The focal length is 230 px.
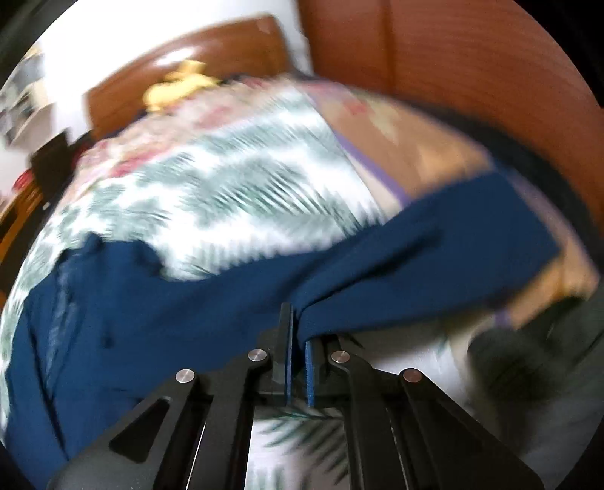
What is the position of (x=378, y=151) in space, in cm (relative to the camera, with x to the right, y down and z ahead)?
(11.1, -13.2, 27.8)

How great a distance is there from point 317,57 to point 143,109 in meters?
1.072

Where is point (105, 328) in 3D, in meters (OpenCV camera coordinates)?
(-0.194, 0.080, 0.167)

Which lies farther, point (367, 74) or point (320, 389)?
point (367, 74)

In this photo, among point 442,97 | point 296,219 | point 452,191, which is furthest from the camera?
point 442,97

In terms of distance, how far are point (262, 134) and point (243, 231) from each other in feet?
0.915

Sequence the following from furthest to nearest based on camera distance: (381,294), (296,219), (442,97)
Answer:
(442,97) > (296,219) > (381,294)

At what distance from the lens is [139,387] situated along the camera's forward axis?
0.127m

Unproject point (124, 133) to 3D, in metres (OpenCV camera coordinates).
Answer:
(-1.004, -0.684, 0.955)

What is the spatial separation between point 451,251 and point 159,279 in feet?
0.853

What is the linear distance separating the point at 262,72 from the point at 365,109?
126.8 cm

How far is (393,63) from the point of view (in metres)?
0.460

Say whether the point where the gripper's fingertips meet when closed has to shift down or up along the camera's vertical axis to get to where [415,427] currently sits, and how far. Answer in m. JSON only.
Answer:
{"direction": "down", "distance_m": 0.017}

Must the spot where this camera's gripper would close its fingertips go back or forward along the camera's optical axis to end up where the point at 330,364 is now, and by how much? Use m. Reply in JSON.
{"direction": "back", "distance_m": 0.053}

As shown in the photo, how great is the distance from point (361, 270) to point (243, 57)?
5.238ft

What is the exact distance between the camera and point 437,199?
7.01 inches

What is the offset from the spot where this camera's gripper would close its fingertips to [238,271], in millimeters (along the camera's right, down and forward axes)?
(-50, -19, 66)

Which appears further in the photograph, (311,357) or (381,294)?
(381,294)

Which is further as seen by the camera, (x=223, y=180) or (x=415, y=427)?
(x=223, y=180)

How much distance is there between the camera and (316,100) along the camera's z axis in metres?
0.420

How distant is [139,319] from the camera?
17.1cm

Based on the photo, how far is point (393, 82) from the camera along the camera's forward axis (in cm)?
50.7

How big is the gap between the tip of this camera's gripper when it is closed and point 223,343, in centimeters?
6.3

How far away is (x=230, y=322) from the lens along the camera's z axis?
159 mm

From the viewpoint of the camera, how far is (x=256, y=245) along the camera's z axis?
0.236 m

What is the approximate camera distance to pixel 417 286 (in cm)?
12.6
